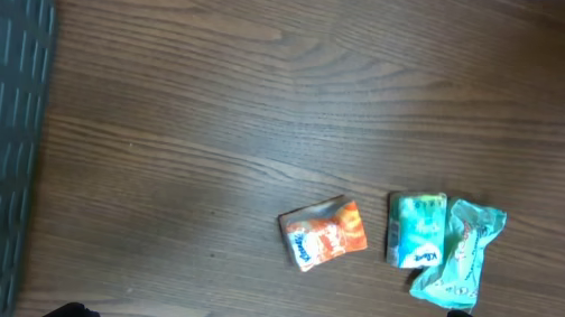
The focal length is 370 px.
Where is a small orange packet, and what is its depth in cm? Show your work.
Location: (323, 227)
Edge pixels: (287, 245), (361, 220)
Span in the image = √((361 − 287)² + (245 − 220)²) = 78 px
Physical span ≈ 7.5 cm
Depth = focal length × physical span ÷ span in the image = 370 × 7.5 ÷ 78 = 35.6 cm
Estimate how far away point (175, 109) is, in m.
0.339
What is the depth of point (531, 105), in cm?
39.5
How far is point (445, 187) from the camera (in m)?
0.390
